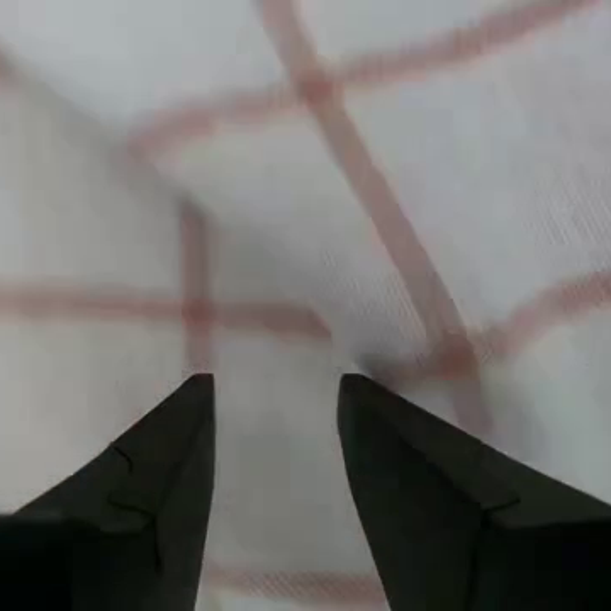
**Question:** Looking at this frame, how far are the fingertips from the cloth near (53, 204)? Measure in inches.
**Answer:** 2.9 inches

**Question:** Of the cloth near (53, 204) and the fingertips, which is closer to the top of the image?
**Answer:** the cloth near (53, 204)

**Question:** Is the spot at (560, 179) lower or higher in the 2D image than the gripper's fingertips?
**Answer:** higher

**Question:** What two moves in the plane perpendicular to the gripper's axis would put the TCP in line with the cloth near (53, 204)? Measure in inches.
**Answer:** 2.1 inches to the left / 1.3 inches up

